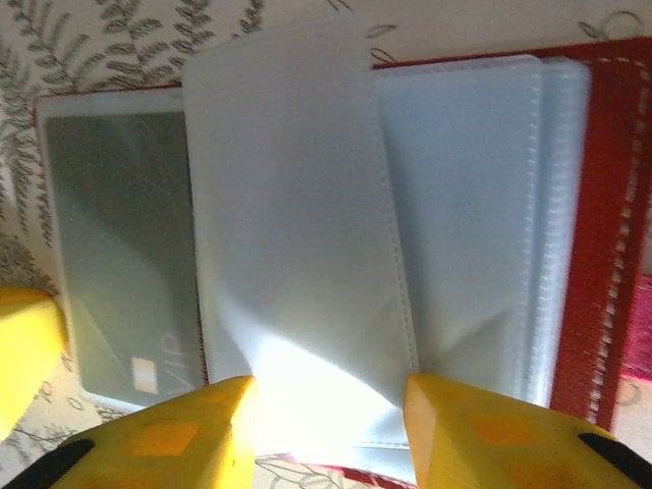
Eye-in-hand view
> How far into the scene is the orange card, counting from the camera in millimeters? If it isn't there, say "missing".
missing
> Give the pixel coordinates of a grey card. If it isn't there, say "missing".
(117, 255)
